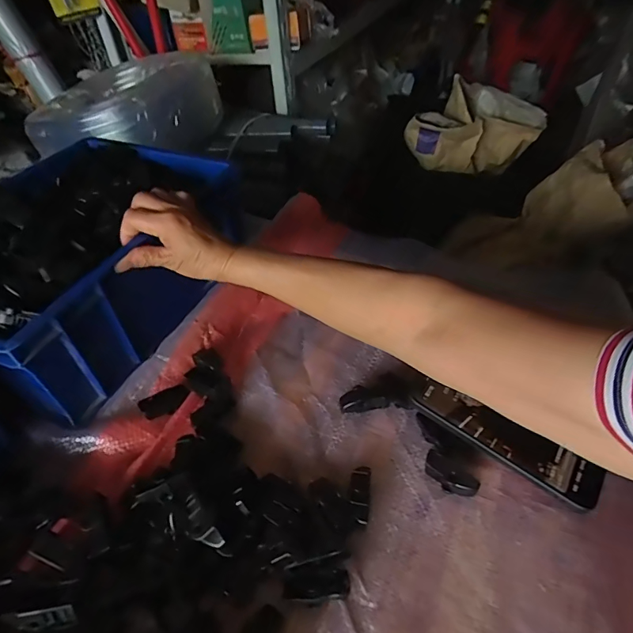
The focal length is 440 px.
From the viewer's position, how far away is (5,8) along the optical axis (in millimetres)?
1392

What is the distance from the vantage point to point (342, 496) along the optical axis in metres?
0.352

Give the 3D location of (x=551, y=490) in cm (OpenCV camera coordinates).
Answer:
(18.6, 13.8, 34.7)

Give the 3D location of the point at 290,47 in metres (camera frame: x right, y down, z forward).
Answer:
(-0.055, -0.570, 0.933)

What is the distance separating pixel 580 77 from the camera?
1.651m

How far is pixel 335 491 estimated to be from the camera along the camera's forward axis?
1.169 feet

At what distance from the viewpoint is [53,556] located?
12.77 inches

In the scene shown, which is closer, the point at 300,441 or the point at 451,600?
the point at 451,600

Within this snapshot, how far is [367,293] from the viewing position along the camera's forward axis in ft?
1.225

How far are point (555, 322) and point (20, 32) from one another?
6.121ft

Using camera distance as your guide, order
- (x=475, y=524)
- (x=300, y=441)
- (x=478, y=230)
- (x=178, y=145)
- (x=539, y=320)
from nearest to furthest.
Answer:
(x=539, y=320), (x=475, y=524), (x=300, y=441), (x=178, y=145), (x=478, y=230)

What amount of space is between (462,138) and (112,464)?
40.63 inches

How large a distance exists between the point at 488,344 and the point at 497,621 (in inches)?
7.47

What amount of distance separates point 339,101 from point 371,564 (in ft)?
3.745

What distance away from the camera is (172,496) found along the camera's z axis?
352 mm

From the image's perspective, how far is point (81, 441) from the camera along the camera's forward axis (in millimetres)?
410

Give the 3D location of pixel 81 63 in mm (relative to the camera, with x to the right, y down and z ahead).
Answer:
(-940, -1010, 1758)

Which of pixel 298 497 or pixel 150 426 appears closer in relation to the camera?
pixel 298 497

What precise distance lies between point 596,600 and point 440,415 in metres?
0.160

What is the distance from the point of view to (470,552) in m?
0.333

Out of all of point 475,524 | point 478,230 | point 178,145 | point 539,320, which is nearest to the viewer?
point 539,320

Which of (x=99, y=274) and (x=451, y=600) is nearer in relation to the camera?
(x=451, y=600)

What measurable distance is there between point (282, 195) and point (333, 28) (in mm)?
479
